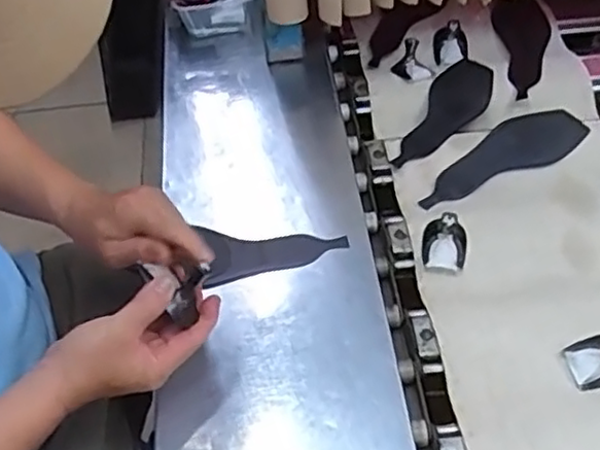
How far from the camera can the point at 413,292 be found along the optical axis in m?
0.762

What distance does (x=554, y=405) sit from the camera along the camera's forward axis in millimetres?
668

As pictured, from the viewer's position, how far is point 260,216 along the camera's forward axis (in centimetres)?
80.4

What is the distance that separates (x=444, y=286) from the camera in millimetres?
761

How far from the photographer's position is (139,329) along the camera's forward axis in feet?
1.887

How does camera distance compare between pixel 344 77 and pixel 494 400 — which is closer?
pixel 494 400

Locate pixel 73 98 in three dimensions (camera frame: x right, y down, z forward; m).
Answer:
(-0.716, -0.400, 2.188)

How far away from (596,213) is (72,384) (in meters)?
0.616

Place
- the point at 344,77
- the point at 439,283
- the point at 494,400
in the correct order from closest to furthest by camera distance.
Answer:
the point at 494,400 < the point at 439,283 < the point at 344,77

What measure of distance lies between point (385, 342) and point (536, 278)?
206 millimetres

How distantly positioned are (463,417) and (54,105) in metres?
1.928

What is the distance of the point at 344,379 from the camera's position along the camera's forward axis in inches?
25.86

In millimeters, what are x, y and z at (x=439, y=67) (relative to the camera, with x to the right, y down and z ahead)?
(204, -229, 1021)

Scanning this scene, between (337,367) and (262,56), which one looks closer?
(337,367)

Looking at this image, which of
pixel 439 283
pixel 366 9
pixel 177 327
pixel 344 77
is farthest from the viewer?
pixel 344 77

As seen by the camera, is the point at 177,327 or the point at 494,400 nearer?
the point at 177,327

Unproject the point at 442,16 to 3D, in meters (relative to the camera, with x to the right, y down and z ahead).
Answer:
(0.216, -0.316, 1.068)

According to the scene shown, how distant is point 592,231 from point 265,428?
449 mm

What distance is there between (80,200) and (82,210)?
0.019m

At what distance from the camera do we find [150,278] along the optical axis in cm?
59.8

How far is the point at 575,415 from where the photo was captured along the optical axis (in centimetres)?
66.0

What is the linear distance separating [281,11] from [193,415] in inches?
21.14

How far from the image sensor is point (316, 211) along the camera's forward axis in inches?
31.41
